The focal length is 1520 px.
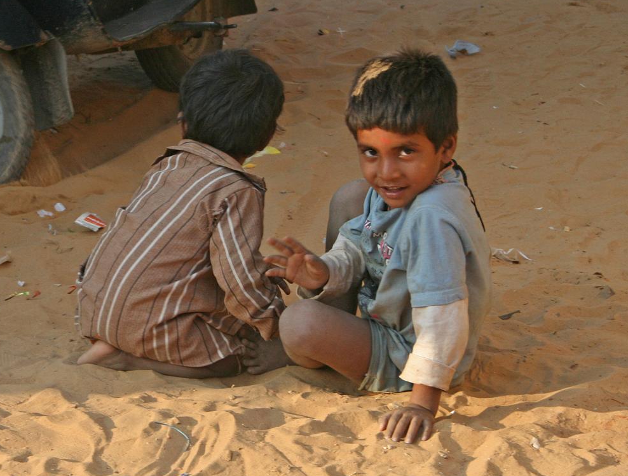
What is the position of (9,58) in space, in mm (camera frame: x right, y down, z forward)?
(-1624, -957, 8139)

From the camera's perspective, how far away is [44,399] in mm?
4956

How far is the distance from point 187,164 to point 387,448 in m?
1.52

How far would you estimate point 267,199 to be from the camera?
8.85 metres

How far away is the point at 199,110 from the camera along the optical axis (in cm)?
530

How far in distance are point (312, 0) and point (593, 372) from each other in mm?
12466

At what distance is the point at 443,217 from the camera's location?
14.9ft

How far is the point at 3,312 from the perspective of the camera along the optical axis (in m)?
6.51

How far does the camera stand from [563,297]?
6.70 m

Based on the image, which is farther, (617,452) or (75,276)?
(75,276)

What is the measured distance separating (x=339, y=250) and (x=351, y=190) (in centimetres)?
43

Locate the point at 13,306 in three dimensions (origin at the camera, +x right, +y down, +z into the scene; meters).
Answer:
(-1.31, 0.30, 6.62)

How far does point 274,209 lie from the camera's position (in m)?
8.58

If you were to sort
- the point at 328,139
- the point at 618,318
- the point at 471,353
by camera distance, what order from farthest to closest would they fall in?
the point at 328,139
the point at 618,318
the point at 471,353

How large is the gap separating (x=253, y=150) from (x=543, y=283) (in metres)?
1.95

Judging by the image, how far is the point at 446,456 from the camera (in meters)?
4.17

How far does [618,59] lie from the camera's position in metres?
12.8

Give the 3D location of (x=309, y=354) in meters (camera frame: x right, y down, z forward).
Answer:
(-0.01, 0.38, 5.01)

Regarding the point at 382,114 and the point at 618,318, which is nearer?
the point at 382,114

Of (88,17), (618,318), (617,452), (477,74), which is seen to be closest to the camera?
(617,452)

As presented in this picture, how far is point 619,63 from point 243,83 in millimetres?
7804

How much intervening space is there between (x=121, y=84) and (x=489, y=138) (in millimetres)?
3164

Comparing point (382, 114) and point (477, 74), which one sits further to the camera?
point (477, 74)
